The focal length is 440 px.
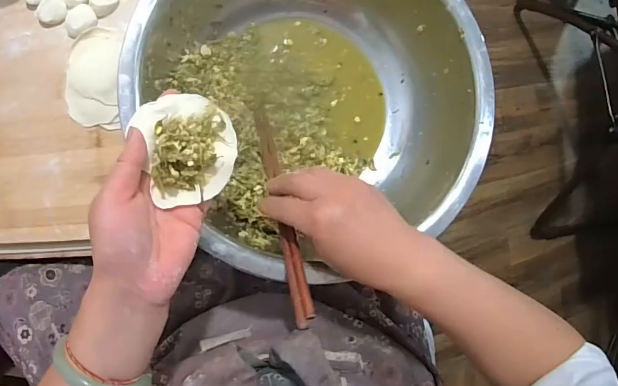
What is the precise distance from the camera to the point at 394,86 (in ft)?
1.600

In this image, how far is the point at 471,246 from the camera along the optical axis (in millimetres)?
1097

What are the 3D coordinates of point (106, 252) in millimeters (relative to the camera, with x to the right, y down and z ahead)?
(-122, 40, 249)

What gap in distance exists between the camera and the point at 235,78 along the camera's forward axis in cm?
44.1

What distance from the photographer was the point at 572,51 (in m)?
1.254

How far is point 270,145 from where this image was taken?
42.7 cm

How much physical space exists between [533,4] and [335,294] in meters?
1.286

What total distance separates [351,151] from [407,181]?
0.072m

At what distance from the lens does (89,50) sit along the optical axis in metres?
0.426

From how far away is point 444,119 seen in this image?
44.6cm

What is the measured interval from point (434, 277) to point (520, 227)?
989mm

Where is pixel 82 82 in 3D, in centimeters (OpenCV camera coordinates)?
(-24.7, -11.5, 42.5)

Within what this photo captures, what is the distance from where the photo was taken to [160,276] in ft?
0.877

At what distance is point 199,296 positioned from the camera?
1.494 ft

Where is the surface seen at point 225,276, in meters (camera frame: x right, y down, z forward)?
(-0.092, 0.095, 0.484)
